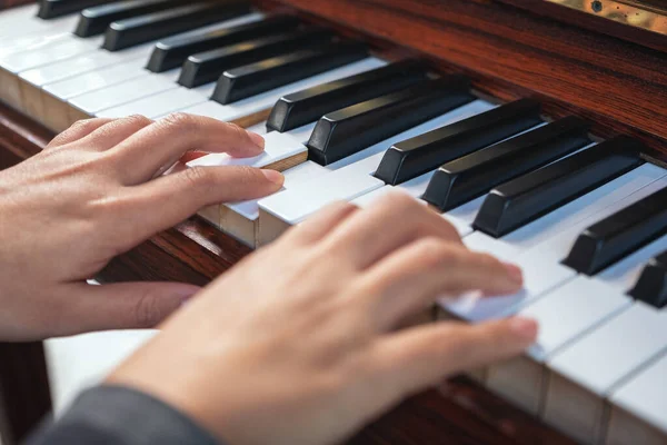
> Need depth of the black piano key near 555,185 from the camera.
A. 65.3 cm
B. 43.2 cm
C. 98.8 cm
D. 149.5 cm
A
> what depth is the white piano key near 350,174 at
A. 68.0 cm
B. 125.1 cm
A
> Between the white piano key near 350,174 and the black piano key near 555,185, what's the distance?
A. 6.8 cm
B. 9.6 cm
B
